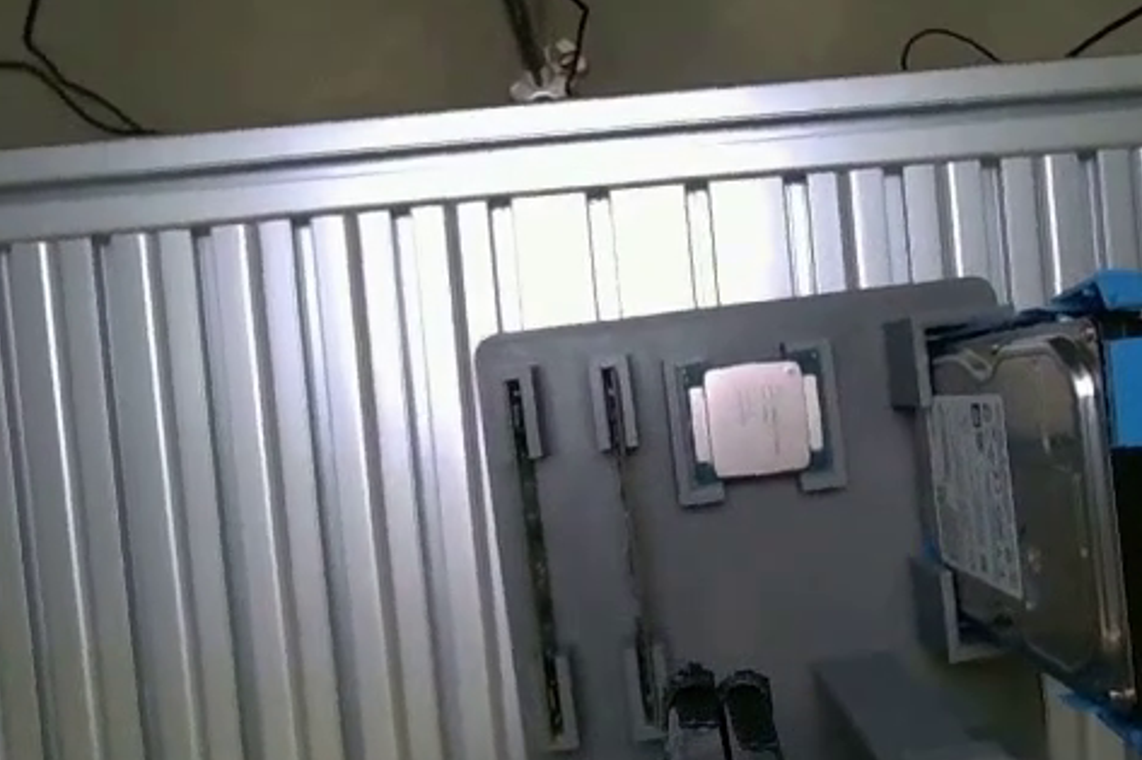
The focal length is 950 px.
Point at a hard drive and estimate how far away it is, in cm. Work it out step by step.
Position in the image: (1061, 539)
Opposite edges: (1041, 319), (1079, 691)
Span in pixels = √((1079 - 1041)² + (691 - 319)²) = 374 px
Real span ≈ 10.0 cm
Distance from the camera = focal length × real span / span in pixels = 950 × 10.0 / 374 = 25.4 cm
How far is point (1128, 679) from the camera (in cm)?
23.0
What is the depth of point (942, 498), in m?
0.342
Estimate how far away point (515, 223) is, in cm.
37.9
